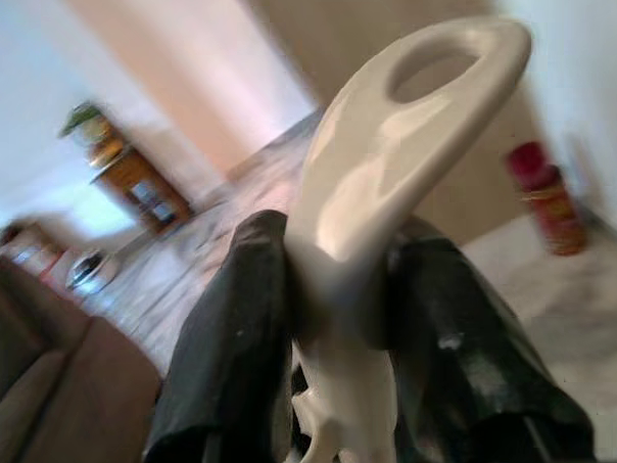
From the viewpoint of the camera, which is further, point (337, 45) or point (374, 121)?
point (337, 45)

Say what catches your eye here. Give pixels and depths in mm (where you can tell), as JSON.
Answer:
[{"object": "red-capped spray can", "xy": [542, 194], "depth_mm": 915}, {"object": "smooth cream plastic handle", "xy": [384, 185]}]

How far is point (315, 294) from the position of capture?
7.4cm

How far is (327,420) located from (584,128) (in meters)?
0.946

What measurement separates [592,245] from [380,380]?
112.6 cm

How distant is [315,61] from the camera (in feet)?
3.108

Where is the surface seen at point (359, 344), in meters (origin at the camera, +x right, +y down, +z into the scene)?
(0.010, 0.022, 0.079)

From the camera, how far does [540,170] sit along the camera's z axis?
2.946 feet

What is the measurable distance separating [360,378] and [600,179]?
39.36 inches

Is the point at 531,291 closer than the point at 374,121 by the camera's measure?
No

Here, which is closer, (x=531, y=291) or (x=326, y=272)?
(x=326, y=272)

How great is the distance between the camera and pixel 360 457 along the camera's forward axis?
4.10 inches

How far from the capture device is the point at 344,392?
90 mm

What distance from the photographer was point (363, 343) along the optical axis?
0.079m

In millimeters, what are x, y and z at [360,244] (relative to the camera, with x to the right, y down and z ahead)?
(8, 2, 67)

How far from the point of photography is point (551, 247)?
40.24 inches

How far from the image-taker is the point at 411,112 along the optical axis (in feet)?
0.230

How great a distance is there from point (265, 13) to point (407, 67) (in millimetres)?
936
